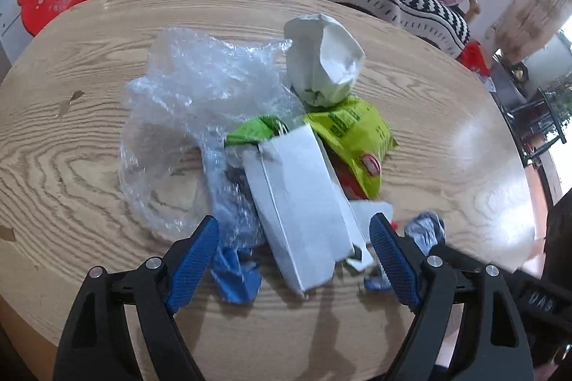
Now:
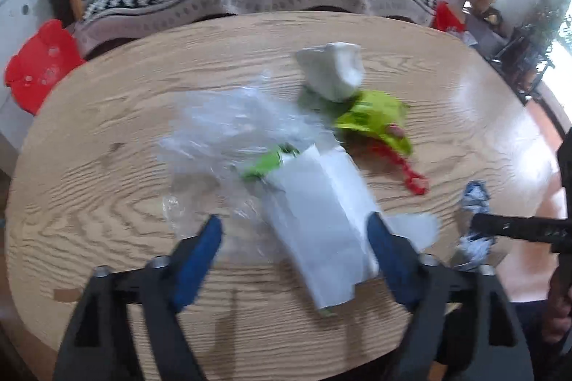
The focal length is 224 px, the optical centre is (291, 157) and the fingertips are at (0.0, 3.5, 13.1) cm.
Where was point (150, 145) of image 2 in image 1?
[104, 102]
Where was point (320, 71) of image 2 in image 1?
[303, 51]
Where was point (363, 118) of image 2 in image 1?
[340, 129]
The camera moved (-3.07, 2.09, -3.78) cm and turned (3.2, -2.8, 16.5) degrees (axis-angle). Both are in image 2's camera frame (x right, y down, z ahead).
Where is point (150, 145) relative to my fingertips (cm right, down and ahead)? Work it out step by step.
Match in image 1: (104, 102)
Lens distortion: too large to triangulate
Estimated depth ≈ 20.6 cm
Right of the camera ≈ -15.2 cm
Down from the camera ≈ -1.3 cm
From the fingertips = (right, down, depth) - fingertips = (-15.2, -1.3, 20.6) - (0.0, 3.5, 13.1) = (-15.2, -4.8, 7.5) cm
Is that point where the fingertips would close? no
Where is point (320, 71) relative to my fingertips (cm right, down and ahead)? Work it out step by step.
Match in image 1: (303, 51)
Lens distortion: too large to triangulate
Estimated depth ≈ 19.6 cm
Right of the camera ≈ 2.7 cm
Down from the camera ≈ -8.0 cm
From the fingertips = (right, down, depth) - fingertips = (2.7, -8.0, 19.6) - (0.0, 3.5, 13.1) = (2.7, -11.5, 6.5) cm
Is that point where the fingertips would close? no
